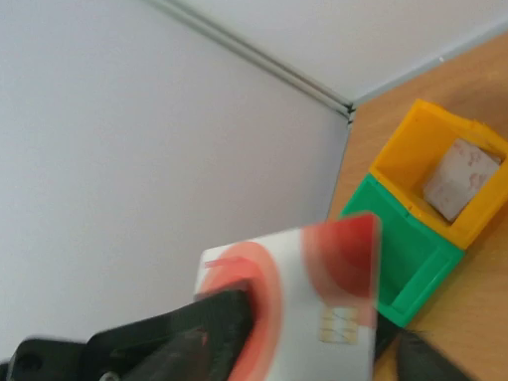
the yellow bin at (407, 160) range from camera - 553 mm
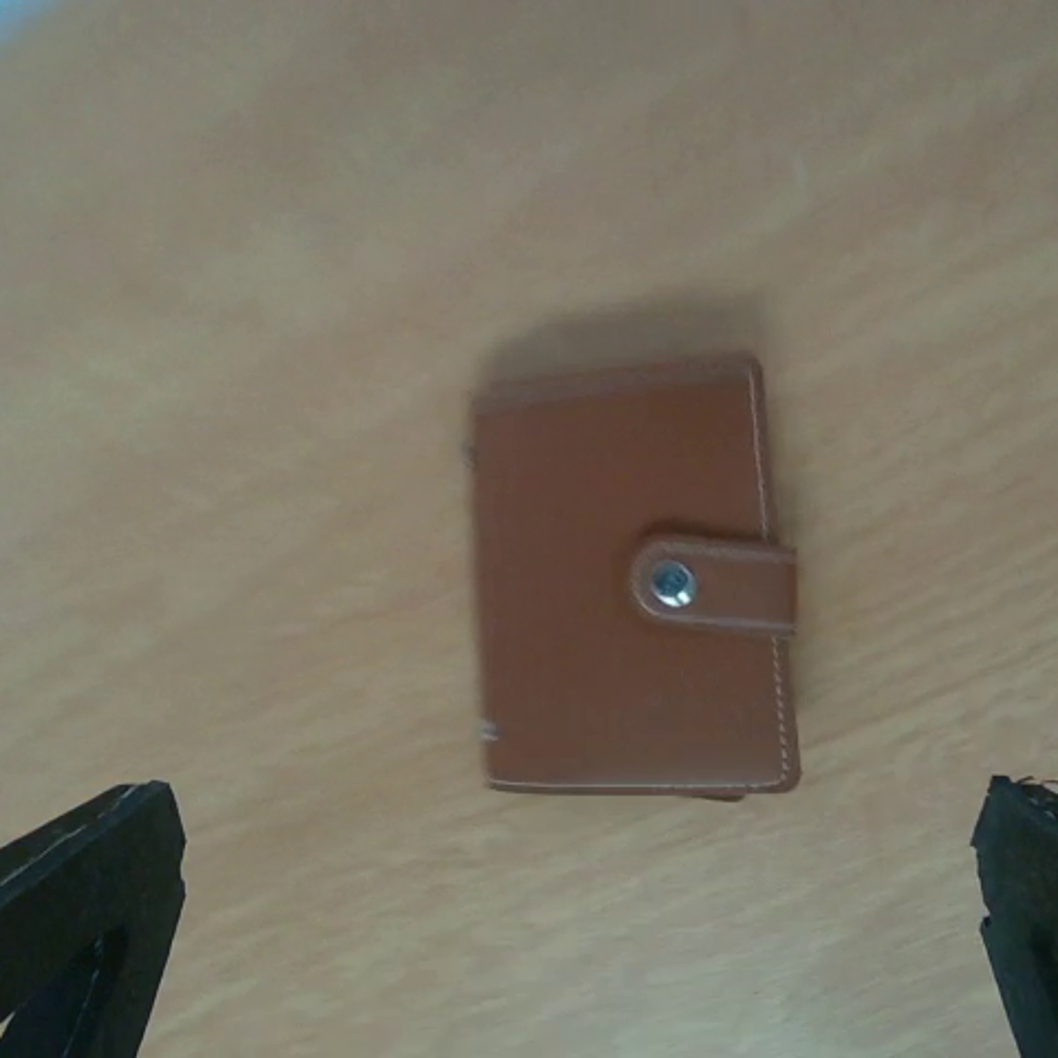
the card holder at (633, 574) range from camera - 206 mm
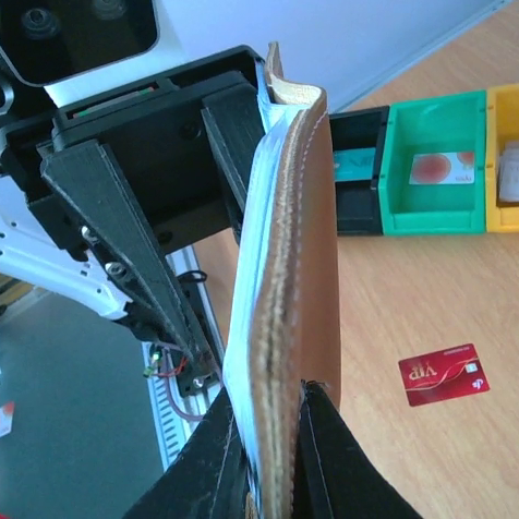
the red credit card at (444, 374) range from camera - 474 mm
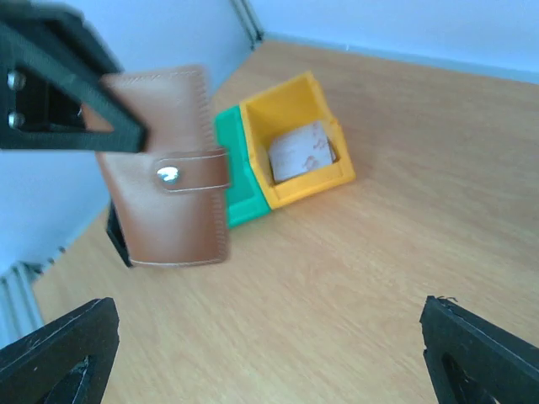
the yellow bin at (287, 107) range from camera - 516 mm
